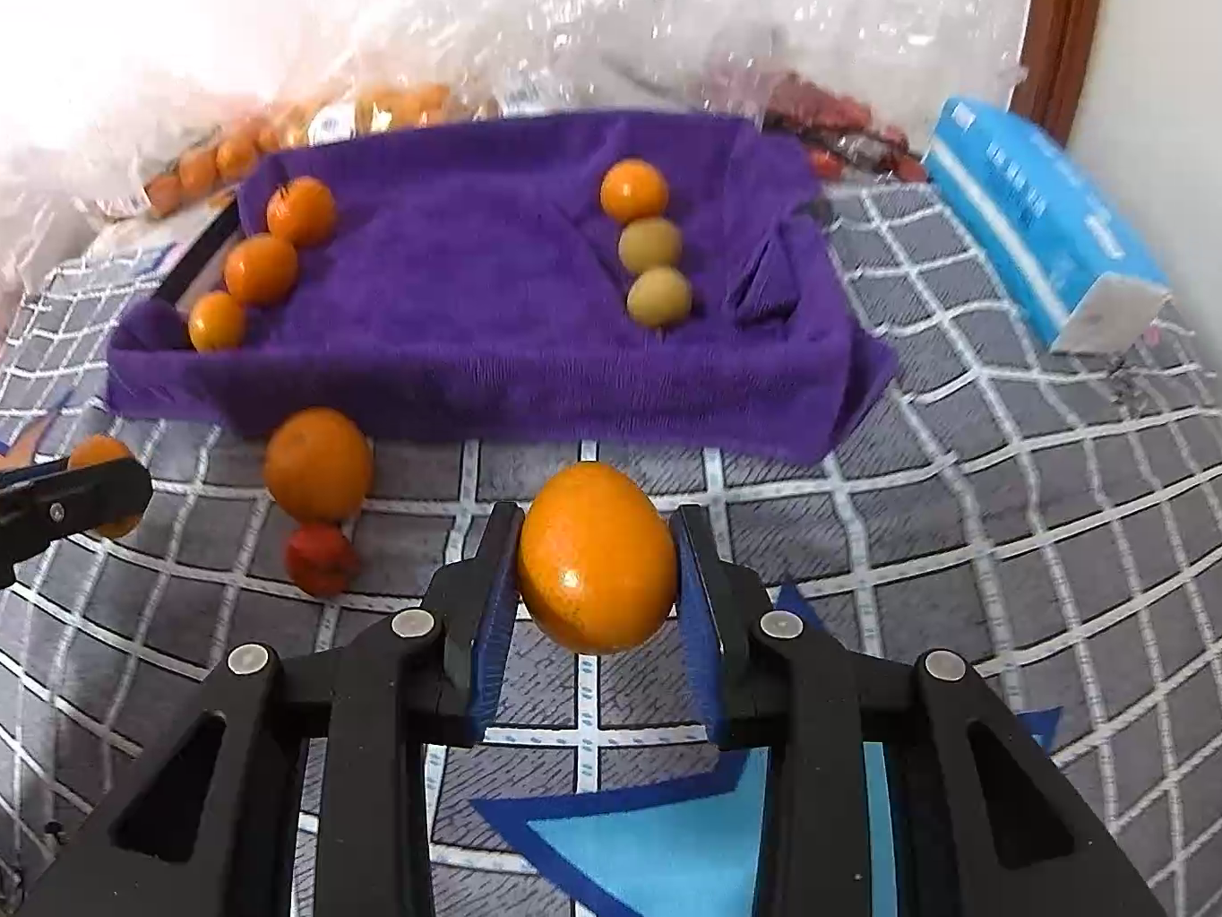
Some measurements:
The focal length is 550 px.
To reach the purple cloth located at 460,306, the blue tissue pack would have to move horizontally in the image, toward the left.
Moving the purple cloth located at 460,306 over to the small yellow fruit located at 649,245 requires a horizontal shift in the frame to the right.
The photo shows the blue tissue pack, relative to the orange located at 594,552, on the right.
The depth of the orange located at 594,552 relative to the purple cloth located at 460,306, from the camera's perspective: closer.
Camera depth of the orange located at 594,552 relative to the small yellow fruit located at 649,245: closer.
the depth move for the blue tissue pack to reach the orange located at 594,552, relative to the camera, is closer
the on-screen vertical direction for getting the orange located at 594,552 to the small yellow fruit located at 649,245 is up
